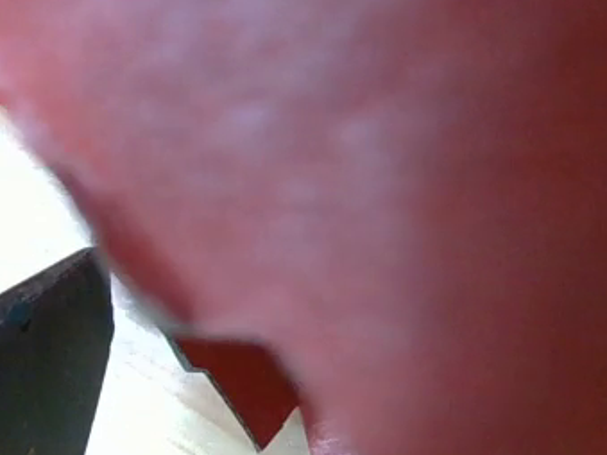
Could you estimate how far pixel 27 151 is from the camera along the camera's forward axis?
177 millimetres

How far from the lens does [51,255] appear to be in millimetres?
179

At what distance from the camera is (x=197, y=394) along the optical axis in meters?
0.177

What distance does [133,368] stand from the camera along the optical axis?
0.179 metres

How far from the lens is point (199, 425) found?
17.8cm

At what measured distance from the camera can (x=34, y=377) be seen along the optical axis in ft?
0.373

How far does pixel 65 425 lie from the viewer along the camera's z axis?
12.6cm

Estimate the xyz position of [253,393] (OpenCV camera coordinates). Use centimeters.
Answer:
(-1.1, 3.6, 17.2)

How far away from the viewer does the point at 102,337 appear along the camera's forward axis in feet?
0.476

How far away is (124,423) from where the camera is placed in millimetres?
182
